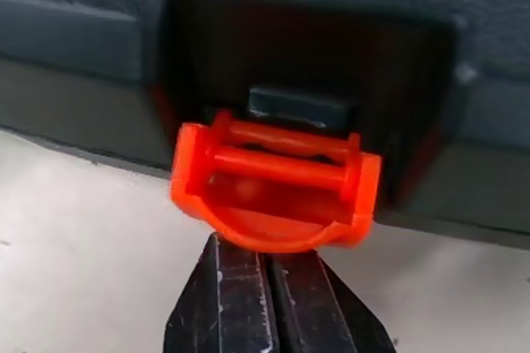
Lengthwise, the small orange latch located at (x=272, y=178) comes in at around 27 millimeters.
The estimated width of the small orange latch located at (x=272, y=178) is 18 millimeters.
The z-distance from the camera to the small orange latch located at (x=272, y=178) is 74 millimeters.
